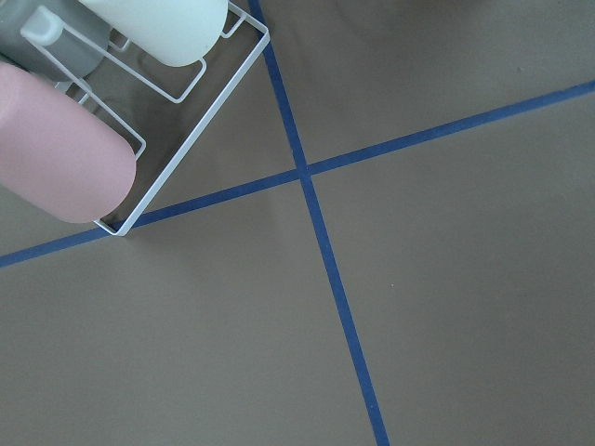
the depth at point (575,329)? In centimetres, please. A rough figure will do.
Looks like 35 cm.
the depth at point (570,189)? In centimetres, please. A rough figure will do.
Looks like 36 cm.
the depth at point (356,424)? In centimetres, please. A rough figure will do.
Looks like 36 cm.
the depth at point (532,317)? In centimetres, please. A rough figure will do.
Looks like 36 cm.
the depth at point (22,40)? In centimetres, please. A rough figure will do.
Looks like 26 cm.
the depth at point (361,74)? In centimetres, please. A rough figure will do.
Looks like 38 cm.
